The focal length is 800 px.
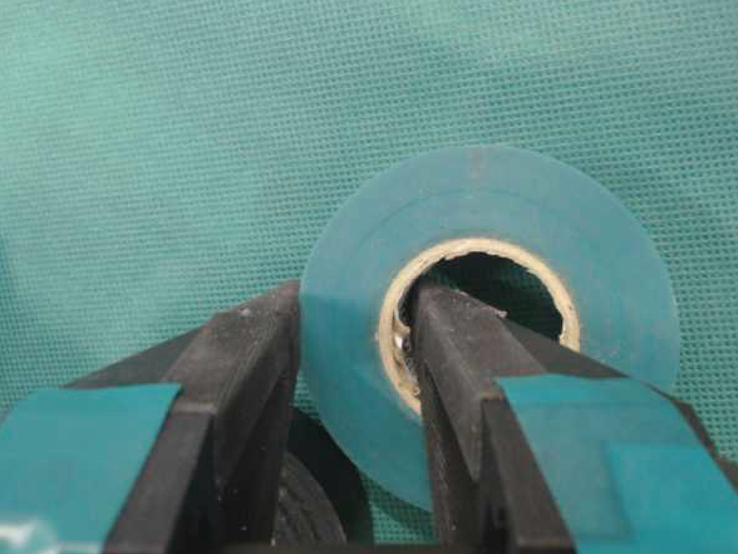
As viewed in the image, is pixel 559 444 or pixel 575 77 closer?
pixel 559 444

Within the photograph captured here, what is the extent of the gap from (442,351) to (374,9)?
78 millimetres

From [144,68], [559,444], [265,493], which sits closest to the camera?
[559,444]

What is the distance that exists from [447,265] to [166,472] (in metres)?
0.096

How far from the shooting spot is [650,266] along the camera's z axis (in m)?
0.128

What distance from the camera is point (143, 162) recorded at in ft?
0.571

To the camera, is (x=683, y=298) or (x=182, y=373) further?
(x=683, y=298)

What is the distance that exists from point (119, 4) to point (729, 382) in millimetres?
145

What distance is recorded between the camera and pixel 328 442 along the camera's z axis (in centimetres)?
16.3

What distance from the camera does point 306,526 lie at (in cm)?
15.6

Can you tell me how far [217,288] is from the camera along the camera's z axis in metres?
0.174

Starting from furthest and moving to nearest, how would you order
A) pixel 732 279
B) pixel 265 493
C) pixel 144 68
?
pixel 144 68 > pixel 732 279 > pixel 265 493

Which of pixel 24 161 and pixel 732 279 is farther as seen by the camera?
pixel 24 161

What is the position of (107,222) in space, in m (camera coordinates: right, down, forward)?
(-0.059, -0.012, 0.179)

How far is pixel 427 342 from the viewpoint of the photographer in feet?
0.407

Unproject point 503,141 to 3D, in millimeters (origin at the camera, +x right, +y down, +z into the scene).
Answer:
(26, -26, 154)

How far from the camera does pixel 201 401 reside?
0.085 m

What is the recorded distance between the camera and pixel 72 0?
0.173 m

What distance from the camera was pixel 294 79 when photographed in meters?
0.163

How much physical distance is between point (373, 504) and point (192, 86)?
0.318ft

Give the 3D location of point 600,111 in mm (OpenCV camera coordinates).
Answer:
(43, -31, 149)

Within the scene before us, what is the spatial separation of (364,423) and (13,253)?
0.100 meters
